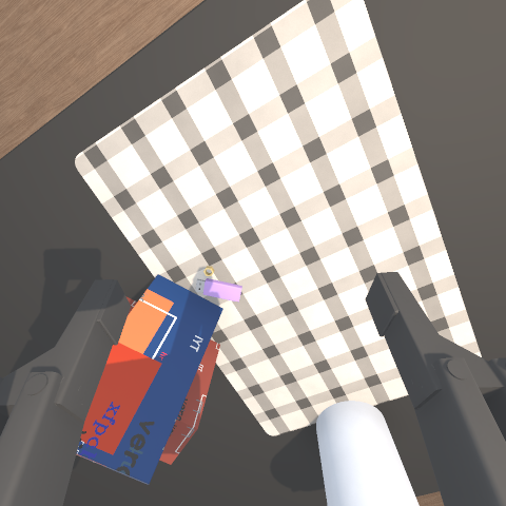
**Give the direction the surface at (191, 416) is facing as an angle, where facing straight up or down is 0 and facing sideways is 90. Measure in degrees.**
90 deg

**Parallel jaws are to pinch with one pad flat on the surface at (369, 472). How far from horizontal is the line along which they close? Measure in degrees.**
0 deg

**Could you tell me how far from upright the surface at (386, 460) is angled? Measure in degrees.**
1 deg

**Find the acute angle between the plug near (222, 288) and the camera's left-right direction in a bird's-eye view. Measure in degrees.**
11 deg

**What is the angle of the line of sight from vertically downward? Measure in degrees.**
22 deg

